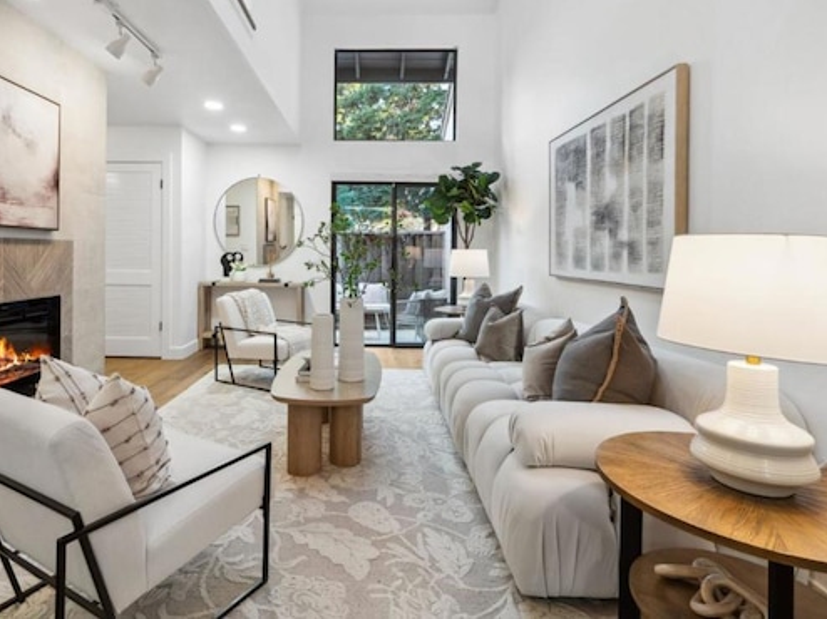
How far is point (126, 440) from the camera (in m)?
1.429
